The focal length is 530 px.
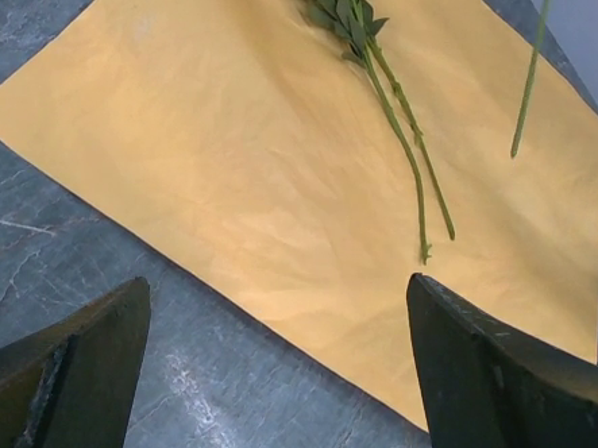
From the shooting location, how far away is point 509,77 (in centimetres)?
64.6

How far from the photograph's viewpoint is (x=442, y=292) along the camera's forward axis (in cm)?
12.5

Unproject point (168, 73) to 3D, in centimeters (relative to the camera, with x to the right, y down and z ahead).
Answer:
(-10.1, -11.6, 40.2)

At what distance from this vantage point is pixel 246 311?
373 millimetres

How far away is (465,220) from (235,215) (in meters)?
0.250

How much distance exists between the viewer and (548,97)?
673 mm

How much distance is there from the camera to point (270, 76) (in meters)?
0.441

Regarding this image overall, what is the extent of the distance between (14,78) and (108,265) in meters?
0.146

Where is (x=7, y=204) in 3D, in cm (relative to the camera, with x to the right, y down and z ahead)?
(-18.6, -1.2, 32.9)

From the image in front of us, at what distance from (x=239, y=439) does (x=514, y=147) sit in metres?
0.435

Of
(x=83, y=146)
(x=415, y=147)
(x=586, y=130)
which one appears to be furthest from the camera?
(x=586, y=130)

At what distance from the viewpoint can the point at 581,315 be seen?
0.544 m

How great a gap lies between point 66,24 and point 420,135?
1.091 feet

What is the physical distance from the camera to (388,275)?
0.457 meters

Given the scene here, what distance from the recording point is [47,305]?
323 millimetres

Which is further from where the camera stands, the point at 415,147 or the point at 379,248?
the point at 415,147

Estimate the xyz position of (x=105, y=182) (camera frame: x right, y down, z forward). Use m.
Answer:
(-0.134, -0.028, 0.361)

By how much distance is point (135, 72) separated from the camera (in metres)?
0.393

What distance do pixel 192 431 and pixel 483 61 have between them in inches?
20.64

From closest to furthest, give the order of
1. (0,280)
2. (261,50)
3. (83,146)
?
(0,280) < (83,146) < (261,50)

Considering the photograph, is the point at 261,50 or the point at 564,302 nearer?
the point at 261,50

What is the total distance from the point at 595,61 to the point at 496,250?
15.31 inches

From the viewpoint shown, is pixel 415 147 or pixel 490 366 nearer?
pixel 490 366
